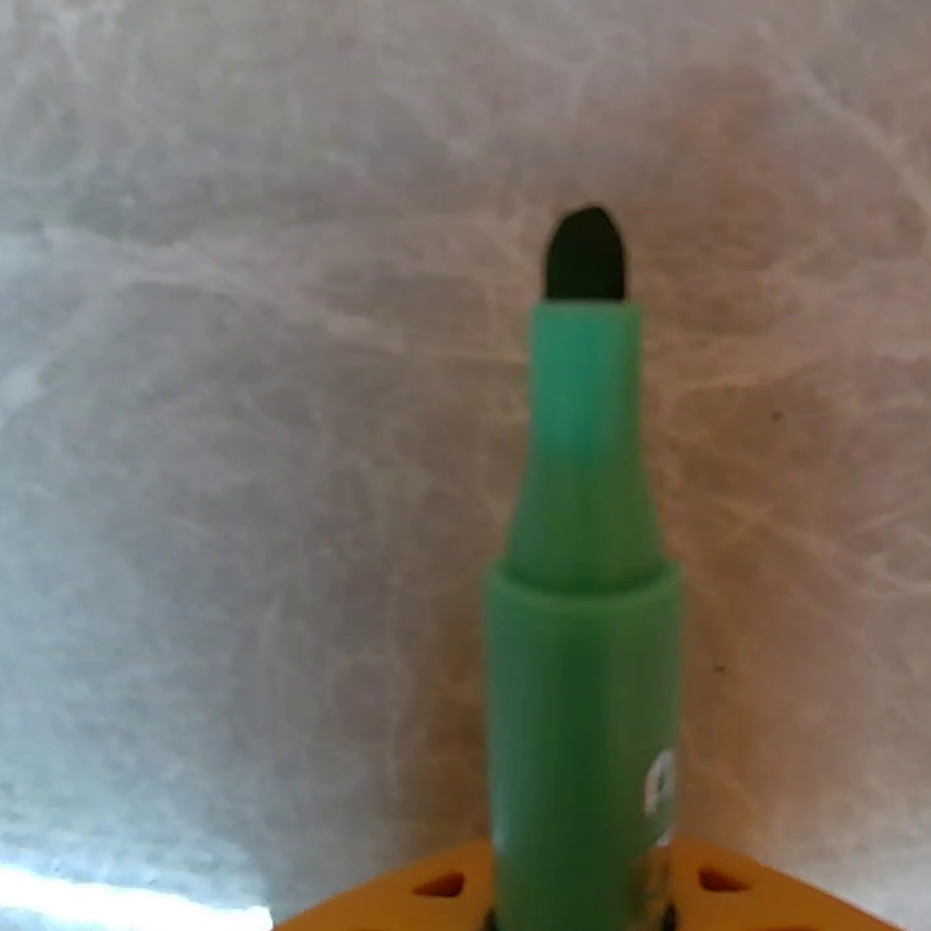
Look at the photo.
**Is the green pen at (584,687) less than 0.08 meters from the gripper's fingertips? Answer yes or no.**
yes

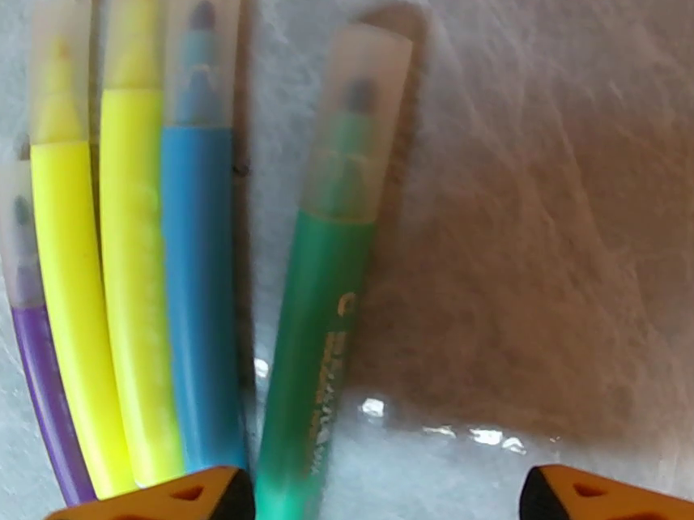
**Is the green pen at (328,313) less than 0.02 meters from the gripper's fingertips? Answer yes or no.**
no

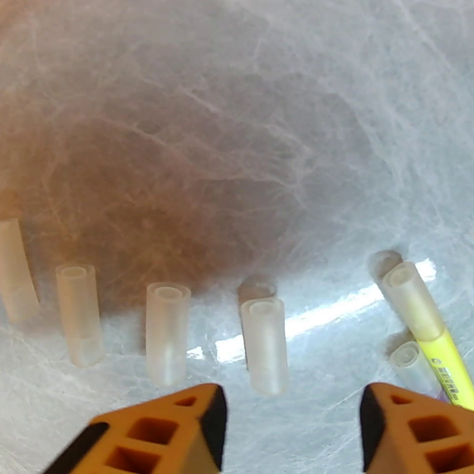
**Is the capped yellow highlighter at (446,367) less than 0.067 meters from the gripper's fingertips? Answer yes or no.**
no

